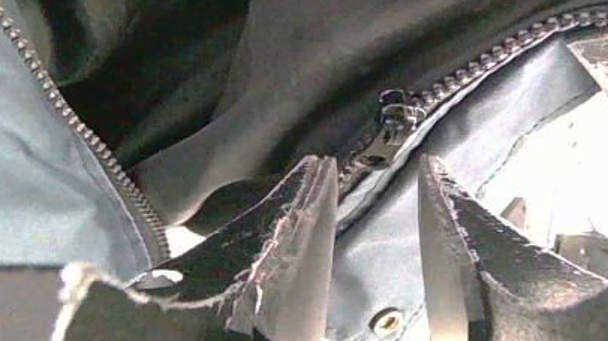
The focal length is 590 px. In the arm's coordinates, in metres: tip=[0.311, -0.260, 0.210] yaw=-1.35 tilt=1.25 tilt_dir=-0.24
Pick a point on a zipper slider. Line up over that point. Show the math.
Zipper slider: at (399, 118)
Where the gripper would land: (375, 166)
Error right in the image ≈ -0.008 m (measured parallel to the ground, though from here the point appears right of the landing spot)
Error up in the image ≈ 0.012 m
Image right, in the arm's axes = (cos(yaw), sin(yaw)) = (cos(-1.35), sin(-1.35)) = (0.219, -0.976)
Image up, in the arm's axes = (-sin(yaw), cos(yaw)) = (0.976, 0.219)
Move = error right · image right + error up · image up = -0.008 · (0.219, -0.976) + 0.012 · (0.976, 0.219) = (0.010, 0.010) m
Goal = tip + move = (0.311, -0.260) + (0.010, 0.010) = (0.321, -0.250) m
Length of the move = √(0.010² + 0.010²) = 0.014 m
Lined up before the move (within 0.02 m)? 0.014 < 0.02, so yes
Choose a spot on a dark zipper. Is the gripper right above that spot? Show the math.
Dark zipper: at (146, 217)
Where the gripper would land: (375, 166)
Error right in the image ≈ 0.002 m
Error up in the image ≈ -0.018 m
Image right, in the arm's axes = (cos(yaw), sin(yaw)) = (cos(-1.35), sin(-1.35)) = (0.219, -0.976)
Image up, in the arm's axes = (-sin(yaw), cos(yaw)) = (0.976, 0.219)
Move = error right · image right + error up · image up = 0.002 · (0.219, -0.976) + (-0.018) · (0.976, 0.219) = (-0.017, -0.006) m
Goal = tip + move = (0.311, -0.260) + (-0.017, -0.006) = (0.294, -0.266) m
Length of the move = √((-0.017)² + (-0.006)²) = 0.018 m
Lined up (within 0.02 m)? 0.018 < 0.02, so yes
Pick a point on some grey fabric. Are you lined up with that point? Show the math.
Grey fabric: at (0, 186)
Where the gripper would land: (375, 166)
Error right in the image ≈ -0.039 m
Error up in the image ≈ -0.007 m
Image right, in the arm's axes = (cos(yaw), sin(yaw)) = (cos(-1.35), sin(-1.35)) = (0.219, -0.976)
Image up, in the arm's axes = (-sin(yaw), cos(yaw)) = (0.976, 0.219)
Move = error right · image right + error up · image up = -0.039 · (0.219, -0.976) + (-0.007) · (0.976, 0.219) = (-0.015, 0.037) m
Goal = tip + move = (0.311, -0.260) + (-0.015, 0.037) = (0.296, -0.223) m
Length of the move = √((-0.015)² + 0.037²) = 0.040 m
Lined up (within 0.02 m)? 0.040 ≥ 0.02, so no
